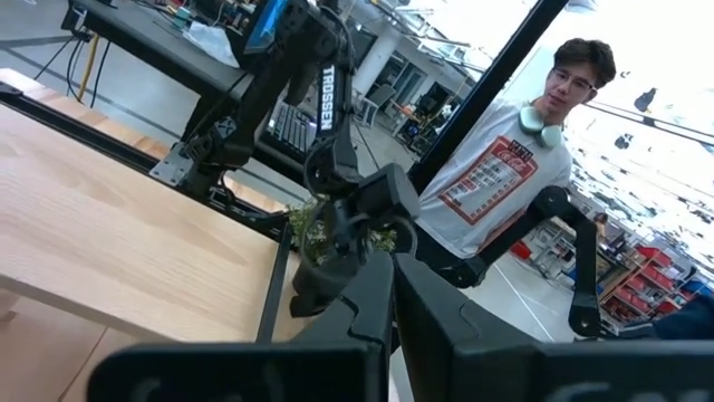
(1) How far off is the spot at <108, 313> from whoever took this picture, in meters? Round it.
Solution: Approximately 0.26 meters
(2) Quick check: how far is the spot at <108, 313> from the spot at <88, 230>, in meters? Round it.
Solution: Approximately 0.09 meters
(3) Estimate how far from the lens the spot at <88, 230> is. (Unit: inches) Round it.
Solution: Approximately 12 inches
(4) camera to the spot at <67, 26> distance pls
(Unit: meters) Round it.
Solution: Approximately 0.89 meters
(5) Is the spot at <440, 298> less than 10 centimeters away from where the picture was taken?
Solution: Yes
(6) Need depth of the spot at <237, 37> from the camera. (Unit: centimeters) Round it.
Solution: Approximately 110 centimeters
